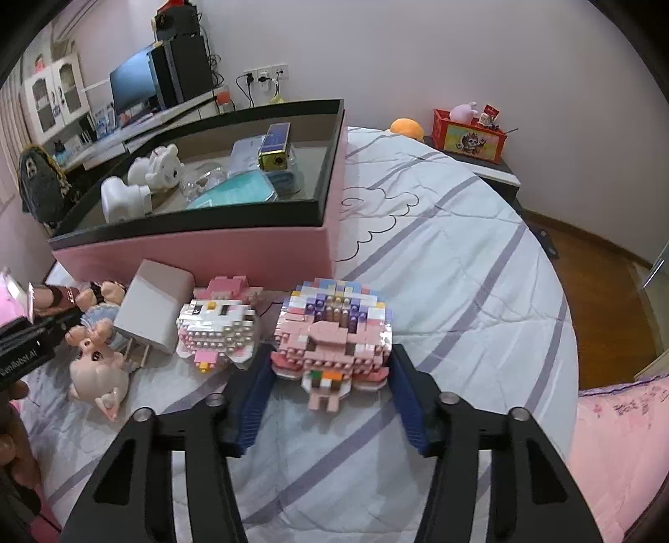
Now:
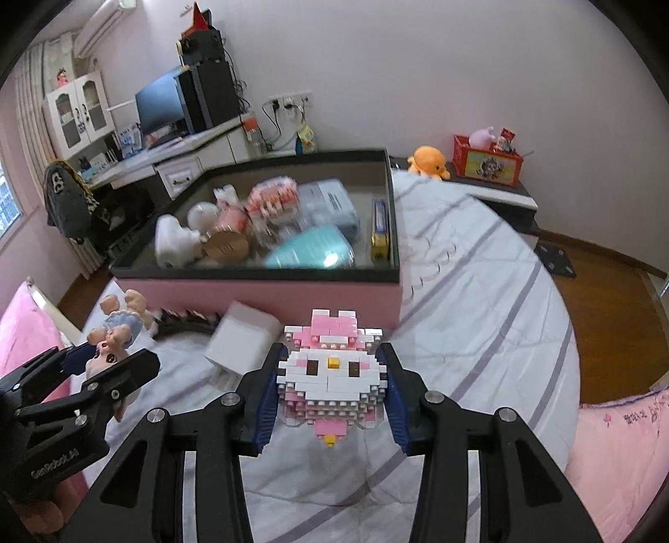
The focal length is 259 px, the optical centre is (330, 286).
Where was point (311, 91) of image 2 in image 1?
[286, 64]
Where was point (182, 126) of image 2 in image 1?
[155, 102]
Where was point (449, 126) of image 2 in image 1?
[429, 100]
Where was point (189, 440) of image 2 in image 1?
on the gripper
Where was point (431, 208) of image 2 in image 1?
[393, 161]
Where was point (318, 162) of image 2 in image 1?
[269, 118]
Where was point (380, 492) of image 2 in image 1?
[297, 512]
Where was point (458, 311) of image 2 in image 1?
[417, 272]
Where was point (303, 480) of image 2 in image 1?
hidden
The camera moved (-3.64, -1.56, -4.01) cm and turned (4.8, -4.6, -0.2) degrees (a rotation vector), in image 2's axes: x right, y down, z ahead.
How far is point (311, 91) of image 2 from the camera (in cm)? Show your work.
Match in image 1: (286, 64)
Lens distortion: too large to triangulate
Depth ≈ 106.1 cm
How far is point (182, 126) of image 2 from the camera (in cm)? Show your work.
Match in image 1: (155, 102)
Lens distortion: too large to triangulate
Depth ≈ 121.5 cm
